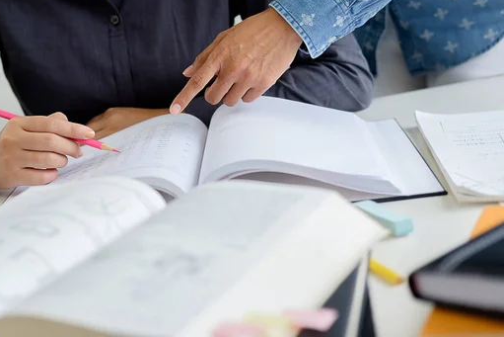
(1) In this image, which is closer: the blue eraser or the pink pencil at (82, 141)?
[A] the blue eraser
[B] the pink pencil
Solution: [A]
(2) please estimate depth for the point at (388, 189)
[A] 36 centimetres
[B] 80 centimetres
Solution: [B]
(3) Say which is nearer to the lens: the point at (303, 41) or the point at (230, 210).
[A] the point at (230, 210)
[B] the point at (303, 41)
Solution: [A]
